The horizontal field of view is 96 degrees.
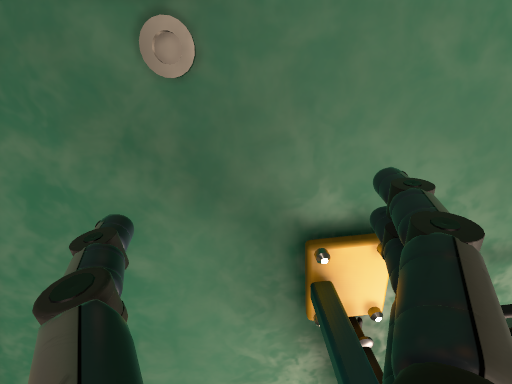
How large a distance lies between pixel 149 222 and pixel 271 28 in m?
0.22

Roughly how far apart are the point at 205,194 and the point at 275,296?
16.9 centimetres

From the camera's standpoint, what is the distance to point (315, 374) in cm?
37.8

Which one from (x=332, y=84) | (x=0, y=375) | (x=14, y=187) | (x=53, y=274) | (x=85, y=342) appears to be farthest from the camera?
(x=0, y=375)

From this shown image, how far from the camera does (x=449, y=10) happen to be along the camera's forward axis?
0.19 m

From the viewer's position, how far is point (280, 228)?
0.865 feet

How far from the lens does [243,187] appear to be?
0.24 metres

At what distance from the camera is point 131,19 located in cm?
18.1

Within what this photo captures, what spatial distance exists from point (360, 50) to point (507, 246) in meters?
0.31

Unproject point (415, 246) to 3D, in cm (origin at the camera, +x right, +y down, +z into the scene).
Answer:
(4.4, 1.5, 6.4)

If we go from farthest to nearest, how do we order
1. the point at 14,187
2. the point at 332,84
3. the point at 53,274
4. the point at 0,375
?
1. the point at 0,375
2. the point at 53,274
3. the point at 14,187
4. the point at 332,84

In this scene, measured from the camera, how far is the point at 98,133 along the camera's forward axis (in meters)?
0.21

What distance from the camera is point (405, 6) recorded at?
186 millimetres

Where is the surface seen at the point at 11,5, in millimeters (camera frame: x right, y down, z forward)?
(-186, -142, 175)

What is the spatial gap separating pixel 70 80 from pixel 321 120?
0.732 ft

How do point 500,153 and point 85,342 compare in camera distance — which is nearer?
point 85,342

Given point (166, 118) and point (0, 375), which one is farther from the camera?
point (0, 375)

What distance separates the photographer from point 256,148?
0.742 ft

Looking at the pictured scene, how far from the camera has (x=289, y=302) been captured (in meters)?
0.31

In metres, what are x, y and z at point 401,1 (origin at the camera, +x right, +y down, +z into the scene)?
(0.117, -0.153, 0.184)

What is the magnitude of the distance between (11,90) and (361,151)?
12.65 inches

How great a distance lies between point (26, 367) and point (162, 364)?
19.7 cm

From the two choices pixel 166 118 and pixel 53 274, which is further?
pixel 53 274
